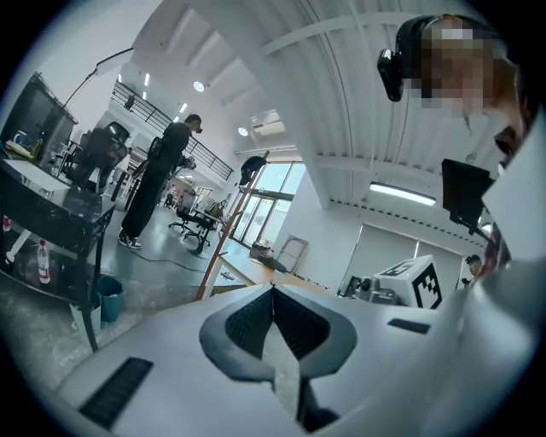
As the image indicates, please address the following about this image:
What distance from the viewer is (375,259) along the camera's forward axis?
2871 millimetres

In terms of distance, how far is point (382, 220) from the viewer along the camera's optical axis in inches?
118.07

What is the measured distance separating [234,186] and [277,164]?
8.378 feet

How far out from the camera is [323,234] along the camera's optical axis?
12.195 feet

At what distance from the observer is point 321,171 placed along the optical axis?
2677 millimetres

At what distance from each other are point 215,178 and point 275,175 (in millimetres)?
3384

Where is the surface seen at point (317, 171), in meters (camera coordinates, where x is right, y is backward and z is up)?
(1.005, -2.616, 1.079)

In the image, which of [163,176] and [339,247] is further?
[339,247]

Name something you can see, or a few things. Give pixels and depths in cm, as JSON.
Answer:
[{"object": "standing person", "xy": [158, 183], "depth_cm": 110.5}]

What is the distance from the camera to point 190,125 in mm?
1219

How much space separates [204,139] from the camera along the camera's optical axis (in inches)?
216.68

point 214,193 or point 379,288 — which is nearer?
point 379,288

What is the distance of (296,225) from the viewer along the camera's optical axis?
4238 millimetres

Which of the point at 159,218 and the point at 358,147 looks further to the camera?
the point at 159,218

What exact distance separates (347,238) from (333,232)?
43.1cm

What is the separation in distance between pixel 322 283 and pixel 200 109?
8.677m

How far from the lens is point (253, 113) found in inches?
187.66

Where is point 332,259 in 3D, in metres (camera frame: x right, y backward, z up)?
(1.721, -3.376, -1.119)
